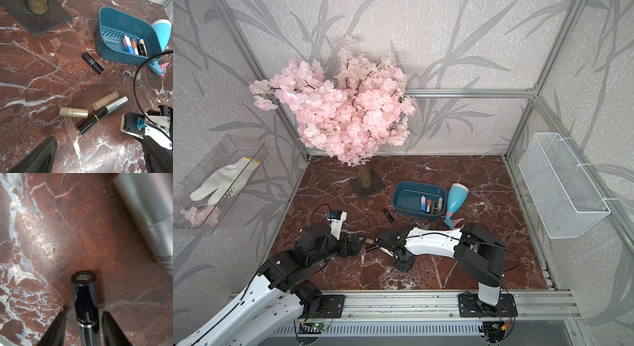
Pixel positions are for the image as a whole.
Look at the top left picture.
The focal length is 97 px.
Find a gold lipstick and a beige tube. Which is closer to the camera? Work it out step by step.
Gold lipstick: at (73, 114), depth ≈ 22.0 cm
Beige tube: at (105, 101), depth ≈ 26.0 cm
Depths: 22.0 < 26.0
Answer: gold lipstick
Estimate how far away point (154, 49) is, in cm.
37.9
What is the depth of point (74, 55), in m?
0.29
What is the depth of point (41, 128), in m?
0.20
